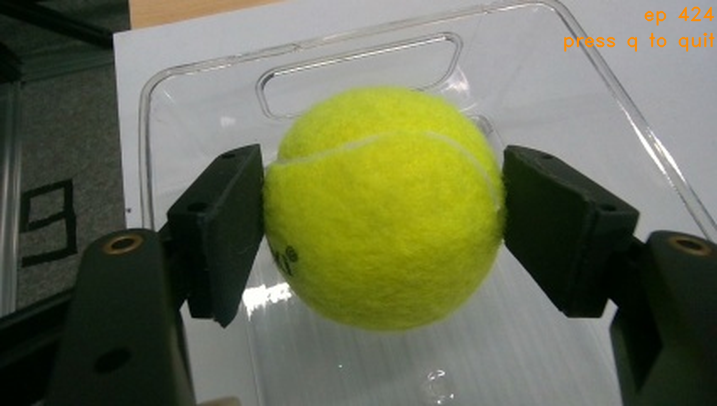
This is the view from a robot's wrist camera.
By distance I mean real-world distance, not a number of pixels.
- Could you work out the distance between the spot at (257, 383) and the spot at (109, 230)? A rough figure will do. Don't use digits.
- Thirty-six inches.
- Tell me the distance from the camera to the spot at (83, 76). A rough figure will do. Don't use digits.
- Forty-two inches.
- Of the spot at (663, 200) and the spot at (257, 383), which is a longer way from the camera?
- The spot at (663, 200).
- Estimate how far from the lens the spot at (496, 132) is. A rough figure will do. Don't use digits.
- Eight inches.
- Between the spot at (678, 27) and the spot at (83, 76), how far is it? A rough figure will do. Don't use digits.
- Fifty-two inches.
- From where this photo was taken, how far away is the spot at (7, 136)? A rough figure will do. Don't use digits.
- Thirty-eight inches.
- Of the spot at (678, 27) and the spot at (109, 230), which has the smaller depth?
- The spot at (678, 27).
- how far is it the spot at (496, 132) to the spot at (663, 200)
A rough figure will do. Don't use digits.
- Four inches.
